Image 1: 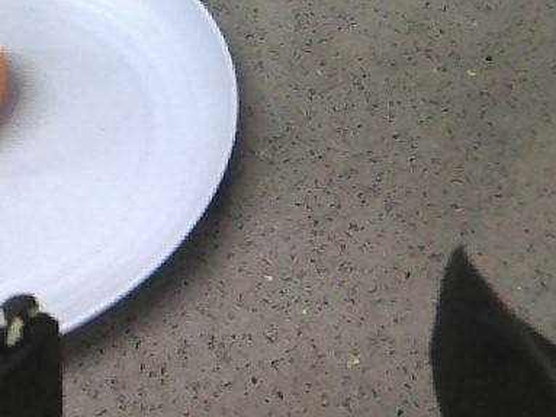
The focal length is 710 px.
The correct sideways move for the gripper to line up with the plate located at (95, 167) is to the left.
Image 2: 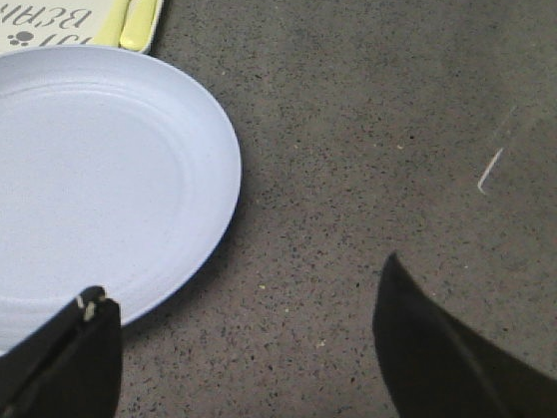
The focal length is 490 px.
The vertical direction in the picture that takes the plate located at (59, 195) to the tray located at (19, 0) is up.
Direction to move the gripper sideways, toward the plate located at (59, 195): left.
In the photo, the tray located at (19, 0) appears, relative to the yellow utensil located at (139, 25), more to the left.
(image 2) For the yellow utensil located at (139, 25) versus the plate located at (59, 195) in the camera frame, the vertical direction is up.
